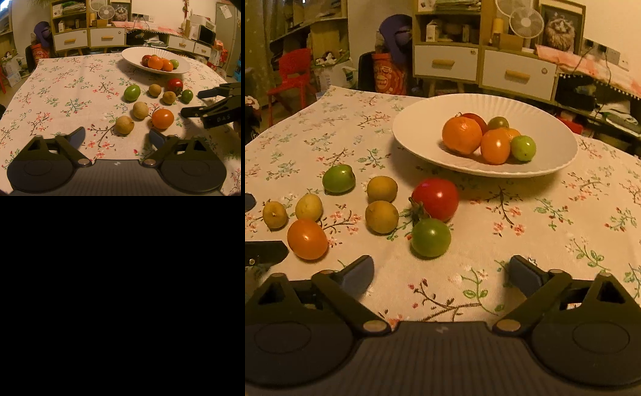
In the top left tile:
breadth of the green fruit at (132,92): 2.8 centimetres
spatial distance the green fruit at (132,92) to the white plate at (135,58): 18.5 centimetres
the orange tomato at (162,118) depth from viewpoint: 15.1 centimetres
